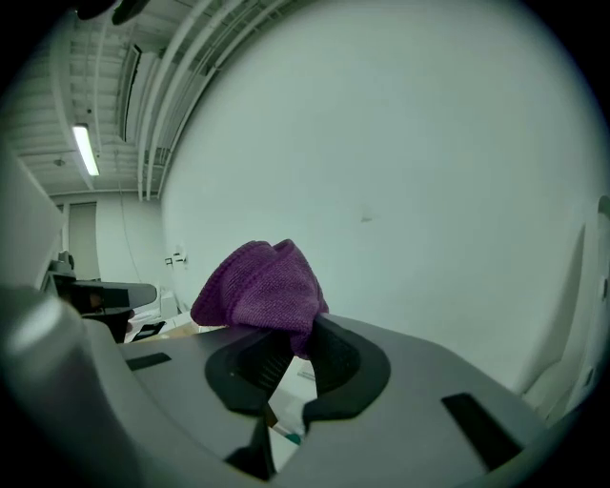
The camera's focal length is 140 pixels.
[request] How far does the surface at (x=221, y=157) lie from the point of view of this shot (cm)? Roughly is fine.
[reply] Somewhere near 69 centimetres.
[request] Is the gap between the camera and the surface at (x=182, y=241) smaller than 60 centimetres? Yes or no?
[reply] no
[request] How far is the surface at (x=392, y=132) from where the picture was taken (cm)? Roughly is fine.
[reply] 28 centimetres.
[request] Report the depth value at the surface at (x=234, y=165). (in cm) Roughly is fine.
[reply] That's 62 centimetres.
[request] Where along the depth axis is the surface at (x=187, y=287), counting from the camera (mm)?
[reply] The camera is 1348 millimetres from the surface at (x=187, y=287).
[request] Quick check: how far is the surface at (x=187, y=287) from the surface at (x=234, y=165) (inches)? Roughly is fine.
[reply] roughly 61 inches
